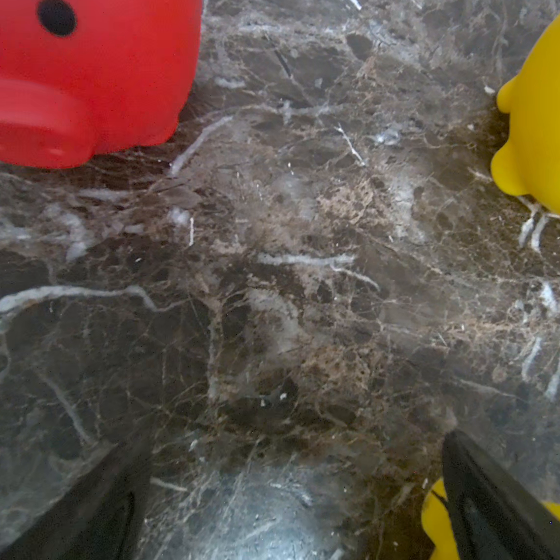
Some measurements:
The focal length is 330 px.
1. hmm, the red piggy bank... left of my hand or right?
(A) left
(B) right
A
2. how far is the red piggy bank in front of gripper along the direction its pointing
(A) 3.2 centimetres
(B) 4.7 centimetres
A
3. Vertically, in the tool's frame, how far is it from the tool tip's line to the red piggy bank?
(A) 9.3 centimetres up
(B) 9.3 centimetres down
A
